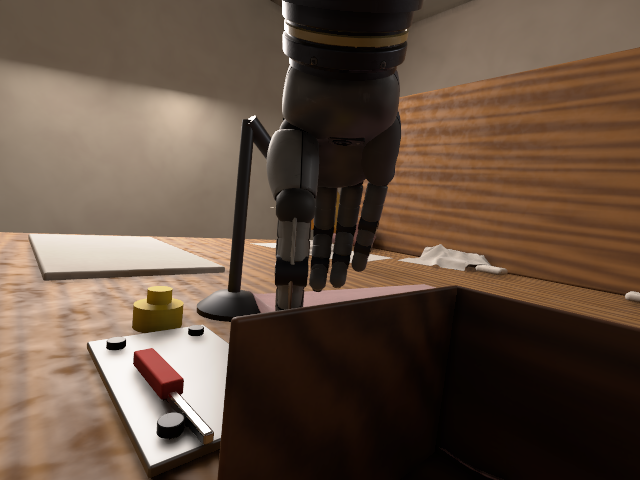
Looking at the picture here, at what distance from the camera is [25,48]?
1.996 m

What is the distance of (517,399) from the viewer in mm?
213

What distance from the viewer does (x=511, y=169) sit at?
1409 mm

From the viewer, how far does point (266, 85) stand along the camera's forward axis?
308.8cm

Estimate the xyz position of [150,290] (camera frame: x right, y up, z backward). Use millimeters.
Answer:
(-217, -65, -436)

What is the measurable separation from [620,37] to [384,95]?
112.06 inches

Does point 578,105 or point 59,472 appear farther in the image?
point 578,105

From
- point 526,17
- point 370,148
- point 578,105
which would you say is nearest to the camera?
point 370,148

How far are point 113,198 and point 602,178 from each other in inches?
107.22

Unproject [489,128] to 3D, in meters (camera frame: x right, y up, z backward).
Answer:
(0.735, 0.484, -1.477)

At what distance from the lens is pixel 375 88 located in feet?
0.526

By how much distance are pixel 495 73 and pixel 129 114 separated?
270.4 cm

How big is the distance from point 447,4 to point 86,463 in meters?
3.532

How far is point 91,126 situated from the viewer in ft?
7.404

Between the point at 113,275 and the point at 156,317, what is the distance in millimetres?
329

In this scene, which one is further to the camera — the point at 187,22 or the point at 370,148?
the point at 187,22

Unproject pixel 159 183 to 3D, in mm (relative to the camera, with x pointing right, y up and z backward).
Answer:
(-1219, 429, -2586)

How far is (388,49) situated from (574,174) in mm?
1438

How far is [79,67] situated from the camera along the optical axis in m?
2.175

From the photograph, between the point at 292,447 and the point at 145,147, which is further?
the point at 145,147

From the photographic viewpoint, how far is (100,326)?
43.0 centimetres

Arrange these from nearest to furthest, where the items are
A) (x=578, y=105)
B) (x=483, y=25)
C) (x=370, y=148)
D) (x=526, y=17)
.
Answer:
(x=370, y=148)
(x=578, y=105)
(x=526, y=17)
(x=483, y=25)

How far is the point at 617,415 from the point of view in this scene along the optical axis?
0.179 meters
